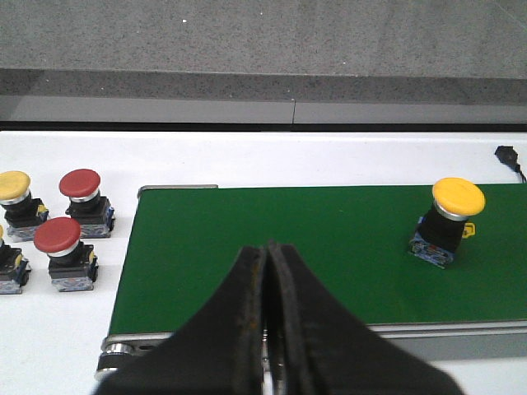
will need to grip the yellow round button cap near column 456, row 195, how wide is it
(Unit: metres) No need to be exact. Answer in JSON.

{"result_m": 0.04}

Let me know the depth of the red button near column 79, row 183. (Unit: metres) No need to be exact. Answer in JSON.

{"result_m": 0.40}

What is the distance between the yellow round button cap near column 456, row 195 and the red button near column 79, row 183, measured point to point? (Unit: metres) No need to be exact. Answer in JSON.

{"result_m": 0.34}

